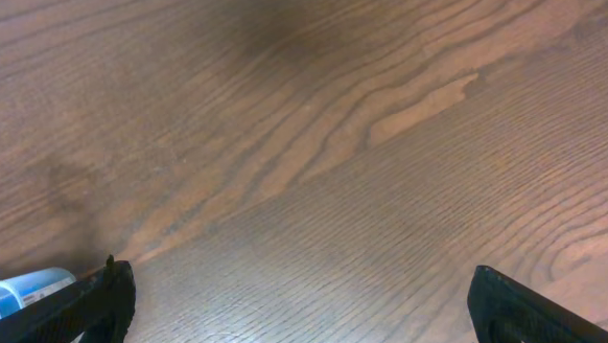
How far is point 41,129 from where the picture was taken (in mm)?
280

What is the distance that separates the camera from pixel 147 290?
0.279 metres

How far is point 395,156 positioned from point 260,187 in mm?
123

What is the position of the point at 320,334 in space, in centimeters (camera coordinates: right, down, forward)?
(1.4, 13.7, 28.7)

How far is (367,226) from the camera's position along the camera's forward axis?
0.297 meters

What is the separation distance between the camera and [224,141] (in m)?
0.292

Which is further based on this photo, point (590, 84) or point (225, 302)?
point (590, 84)

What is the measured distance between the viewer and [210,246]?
0.285 metres

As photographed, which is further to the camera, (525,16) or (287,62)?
(525,16)

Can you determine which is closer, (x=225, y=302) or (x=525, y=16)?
(x=225, y=302)

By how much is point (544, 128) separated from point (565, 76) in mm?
56

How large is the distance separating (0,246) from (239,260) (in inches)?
7.62

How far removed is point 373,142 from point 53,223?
279 millimetres

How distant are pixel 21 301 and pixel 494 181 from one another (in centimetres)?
37.7

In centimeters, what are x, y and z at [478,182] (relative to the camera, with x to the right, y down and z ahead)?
(15.9, 1.0, 30.8)

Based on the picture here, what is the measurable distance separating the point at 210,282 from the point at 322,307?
0.317 ft

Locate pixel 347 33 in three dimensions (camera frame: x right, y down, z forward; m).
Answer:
(0.040, -0.126, 0.308)

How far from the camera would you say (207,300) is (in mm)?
282

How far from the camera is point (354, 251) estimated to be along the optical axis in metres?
0.295

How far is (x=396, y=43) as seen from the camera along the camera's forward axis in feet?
1.022

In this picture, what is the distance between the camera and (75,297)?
0.072 metres
